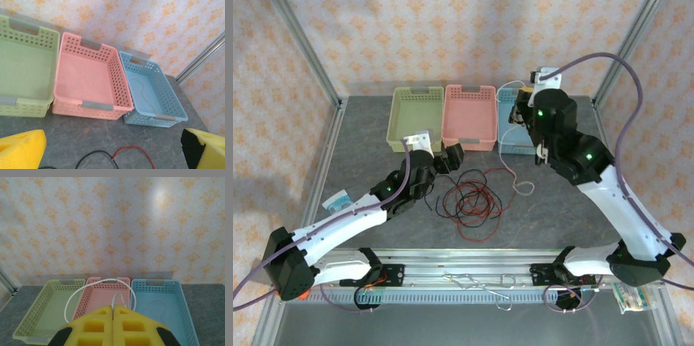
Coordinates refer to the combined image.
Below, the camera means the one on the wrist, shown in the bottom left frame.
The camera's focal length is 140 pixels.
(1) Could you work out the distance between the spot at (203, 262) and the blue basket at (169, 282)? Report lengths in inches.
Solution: approximately 6.9 in
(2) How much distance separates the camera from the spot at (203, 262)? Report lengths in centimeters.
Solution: approximately 60.5 cm
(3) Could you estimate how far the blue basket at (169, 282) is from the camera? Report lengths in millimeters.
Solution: approximately 610 mm
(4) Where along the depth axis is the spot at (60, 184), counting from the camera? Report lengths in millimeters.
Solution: approximately 473 mm
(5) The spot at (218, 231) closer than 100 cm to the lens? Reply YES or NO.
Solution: YES
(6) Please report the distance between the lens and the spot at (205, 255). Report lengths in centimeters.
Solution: approximately 58.4 cm
